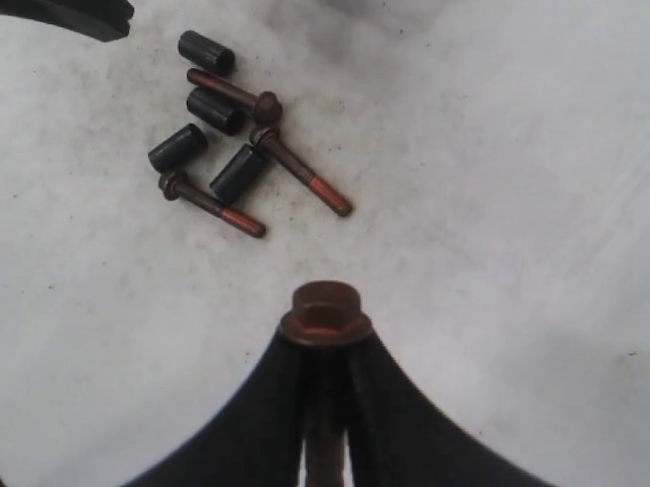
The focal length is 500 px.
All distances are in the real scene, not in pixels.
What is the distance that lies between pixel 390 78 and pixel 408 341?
0.144 meters

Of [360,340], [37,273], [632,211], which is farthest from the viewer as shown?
[37,273]

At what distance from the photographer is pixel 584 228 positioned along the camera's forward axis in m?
0.236

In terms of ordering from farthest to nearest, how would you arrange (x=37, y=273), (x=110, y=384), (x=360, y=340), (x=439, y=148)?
(x=37, y=273) > (x=110, y=384) > (x=439, y=148) > (x=360, y=340)

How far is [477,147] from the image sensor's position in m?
0.258

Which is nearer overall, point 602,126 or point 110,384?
point 602,126

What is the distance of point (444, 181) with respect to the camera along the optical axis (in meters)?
0.262

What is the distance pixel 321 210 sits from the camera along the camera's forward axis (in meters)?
0.284

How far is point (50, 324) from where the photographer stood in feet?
1.121

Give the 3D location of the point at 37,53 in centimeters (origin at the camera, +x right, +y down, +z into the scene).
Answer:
(-22.0, -12.8, 38.1)

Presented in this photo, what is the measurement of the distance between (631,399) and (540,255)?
0.237 ft

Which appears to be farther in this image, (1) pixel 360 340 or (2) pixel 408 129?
(2) pixel 408 129

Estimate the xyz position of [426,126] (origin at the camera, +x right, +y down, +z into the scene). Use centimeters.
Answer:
(5.4, -5.1, 26.9)

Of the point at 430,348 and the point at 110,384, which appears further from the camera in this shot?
the point at 110,384

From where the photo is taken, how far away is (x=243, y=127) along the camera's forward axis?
30.9 centimetres

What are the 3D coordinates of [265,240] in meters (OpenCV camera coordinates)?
(-0.036, 0.012, 0.294)

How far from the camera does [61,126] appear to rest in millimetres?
363

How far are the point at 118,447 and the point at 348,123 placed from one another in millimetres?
243

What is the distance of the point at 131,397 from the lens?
31.1 centimetres

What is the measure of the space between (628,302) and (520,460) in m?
0.087

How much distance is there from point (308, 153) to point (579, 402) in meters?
0.186

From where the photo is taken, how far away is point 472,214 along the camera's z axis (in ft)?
0.836

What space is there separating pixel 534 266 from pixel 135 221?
24.3 centimetres
